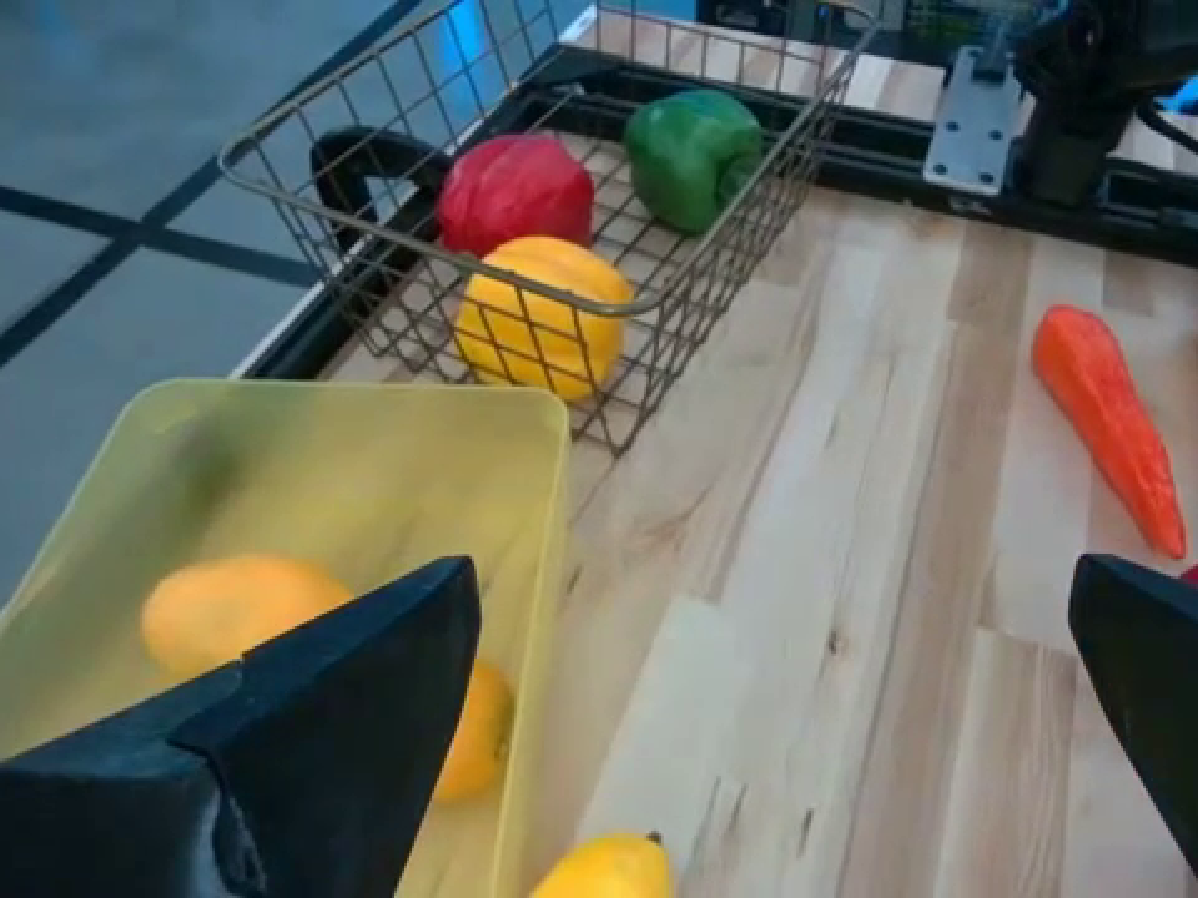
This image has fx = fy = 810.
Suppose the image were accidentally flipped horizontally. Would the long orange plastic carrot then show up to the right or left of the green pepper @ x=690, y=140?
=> left
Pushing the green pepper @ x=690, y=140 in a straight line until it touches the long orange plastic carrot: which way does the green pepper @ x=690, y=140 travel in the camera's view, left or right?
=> right
